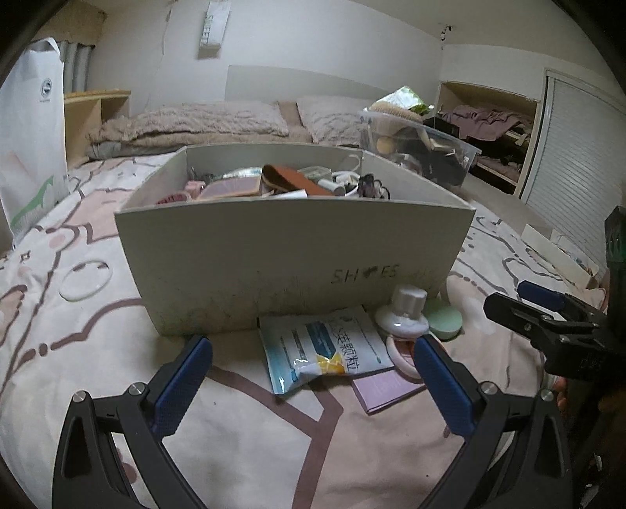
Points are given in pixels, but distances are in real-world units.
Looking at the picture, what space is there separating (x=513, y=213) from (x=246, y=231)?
101.6 centimetres

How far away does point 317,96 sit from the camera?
1025 mm

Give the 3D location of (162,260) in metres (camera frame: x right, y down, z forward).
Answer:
(-0.096, -0.005, 0.136)

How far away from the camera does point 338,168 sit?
396 millimetres

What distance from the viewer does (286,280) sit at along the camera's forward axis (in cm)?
17.5

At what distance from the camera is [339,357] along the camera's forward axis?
0.536 ft

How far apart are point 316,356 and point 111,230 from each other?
36.5 cm

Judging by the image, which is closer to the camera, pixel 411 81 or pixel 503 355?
pixel 503 355

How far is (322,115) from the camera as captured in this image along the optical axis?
0.923 m

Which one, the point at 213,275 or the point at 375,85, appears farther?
the point at 375,85

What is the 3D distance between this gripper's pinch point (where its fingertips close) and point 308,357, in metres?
0.040

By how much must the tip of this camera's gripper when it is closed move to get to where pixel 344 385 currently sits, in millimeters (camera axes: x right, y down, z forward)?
(25, 50, 28)

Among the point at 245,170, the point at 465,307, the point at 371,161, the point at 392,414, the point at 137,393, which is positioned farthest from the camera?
the point at 371,161

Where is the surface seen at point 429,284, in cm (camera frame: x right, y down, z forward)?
(12.8, 1.7, 23.7)

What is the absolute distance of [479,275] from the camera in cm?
31.0

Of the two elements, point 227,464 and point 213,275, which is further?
point 213,275

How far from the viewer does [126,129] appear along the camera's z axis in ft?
1.962

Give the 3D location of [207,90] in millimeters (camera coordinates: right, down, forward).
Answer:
(-541, -941, 926)

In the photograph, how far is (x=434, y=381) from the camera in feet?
0.275

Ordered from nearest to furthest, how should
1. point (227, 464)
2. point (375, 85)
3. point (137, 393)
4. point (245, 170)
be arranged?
point (137, 393) < point (227, 464) < point (245, 170) < point (375, 85)

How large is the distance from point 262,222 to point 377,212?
0.262ft

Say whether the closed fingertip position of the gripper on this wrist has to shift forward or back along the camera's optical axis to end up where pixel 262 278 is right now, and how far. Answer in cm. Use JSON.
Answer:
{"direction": "forward", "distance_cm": 3.7}

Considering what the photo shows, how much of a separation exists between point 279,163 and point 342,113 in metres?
0.796

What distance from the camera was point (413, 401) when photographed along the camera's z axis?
14.9cm

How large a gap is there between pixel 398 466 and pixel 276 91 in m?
1.441

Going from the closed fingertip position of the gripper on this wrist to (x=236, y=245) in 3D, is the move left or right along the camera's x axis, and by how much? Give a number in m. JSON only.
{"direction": "left", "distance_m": 0.046}

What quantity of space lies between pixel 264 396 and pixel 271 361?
0.025 metres
